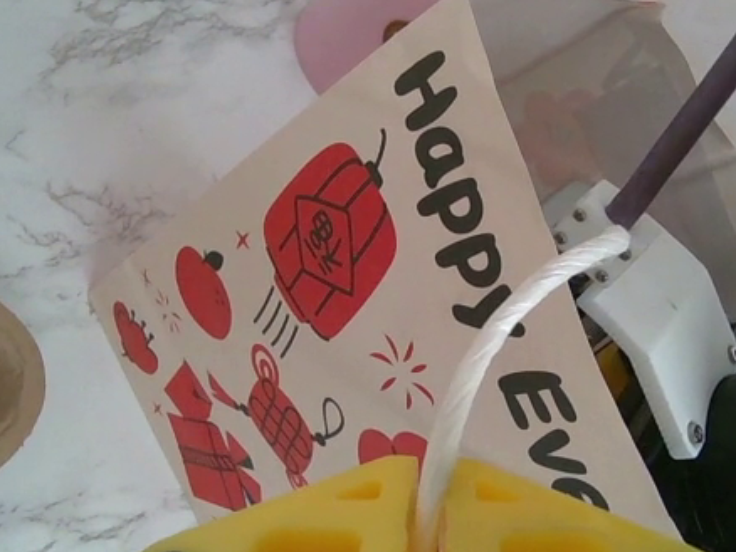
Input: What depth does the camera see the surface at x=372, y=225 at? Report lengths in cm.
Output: About 17.4 centimeters.
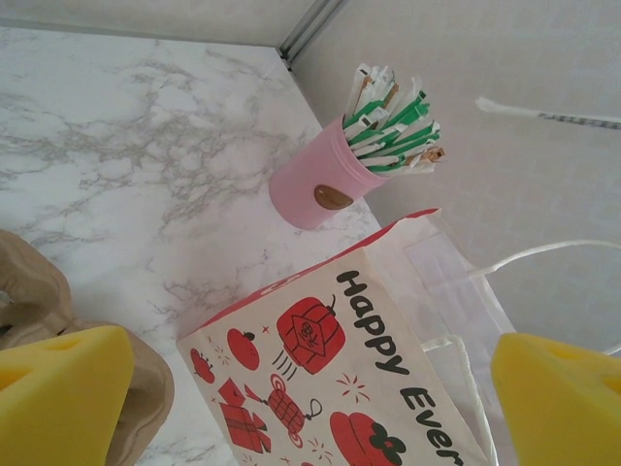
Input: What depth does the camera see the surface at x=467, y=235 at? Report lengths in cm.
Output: About 68.1 centimeters.
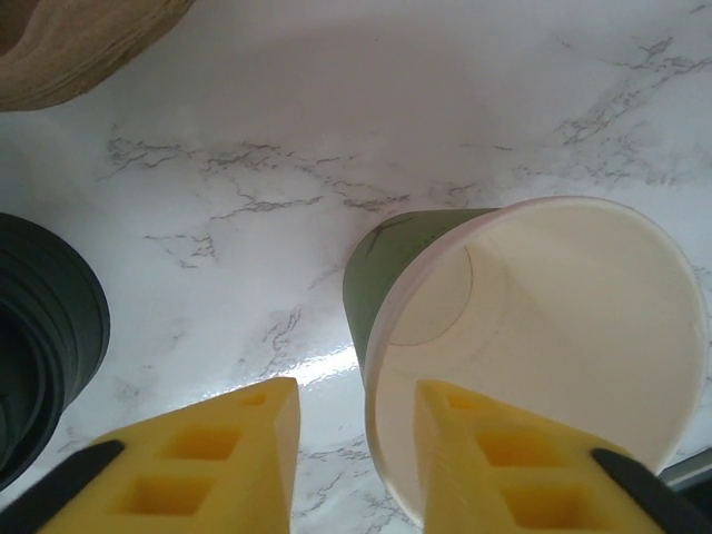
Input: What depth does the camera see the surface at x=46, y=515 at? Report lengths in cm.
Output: About 5.0 centimeters.
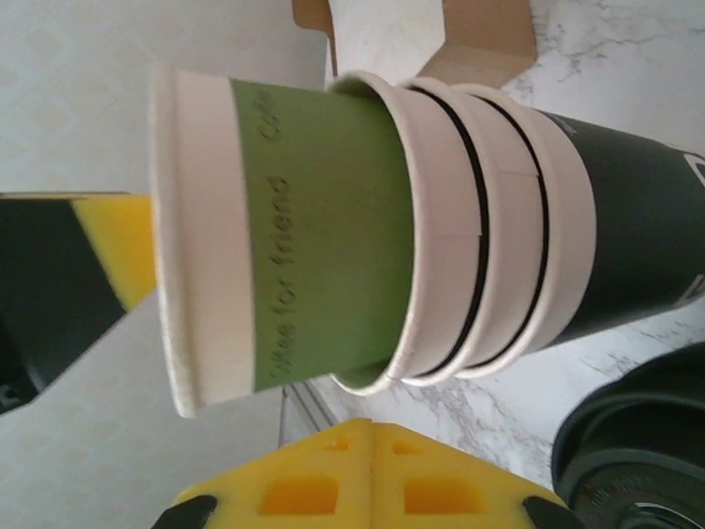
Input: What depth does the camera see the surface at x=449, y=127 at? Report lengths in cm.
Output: About 10.4 centimeters.
